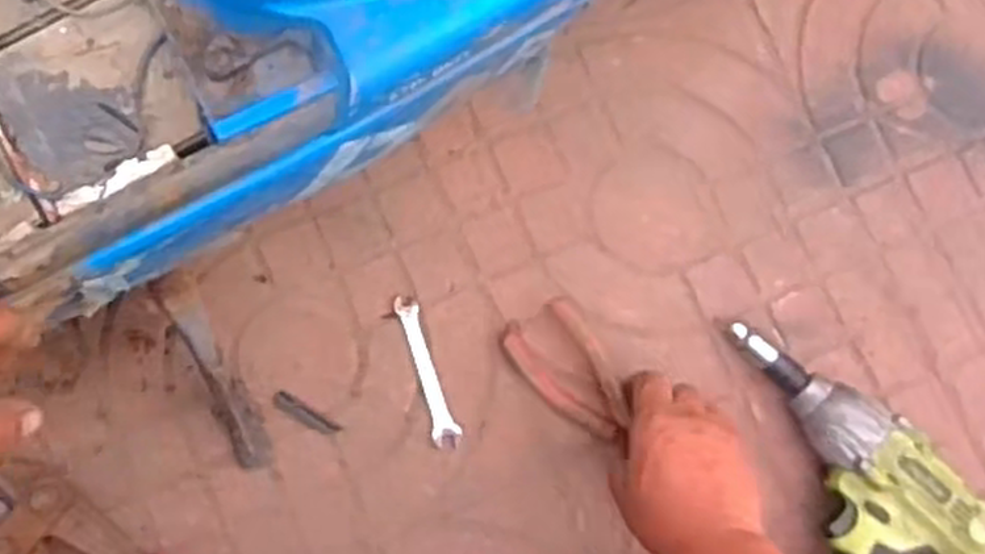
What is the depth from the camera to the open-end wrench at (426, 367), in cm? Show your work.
Edges: (405, 297), (450, 448)
True size across the view ≈ 11.8 cm
Apparent size = √((450 - 405)² + (448 - 297)²) = 158 px
Focal length ≈ 1020 px
Depth = focal length × true size / apparent size = 1020 × 11.8 / 158 = 76.2 cm
